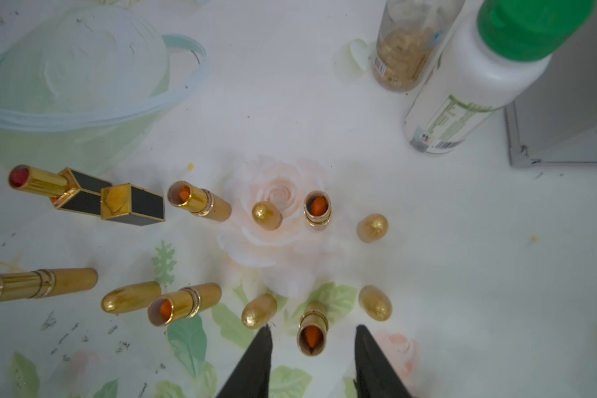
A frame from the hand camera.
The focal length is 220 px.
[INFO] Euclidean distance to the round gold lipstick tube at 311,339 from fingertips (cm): 4
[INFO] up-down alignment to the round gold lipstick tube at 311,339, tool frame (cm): down by 3
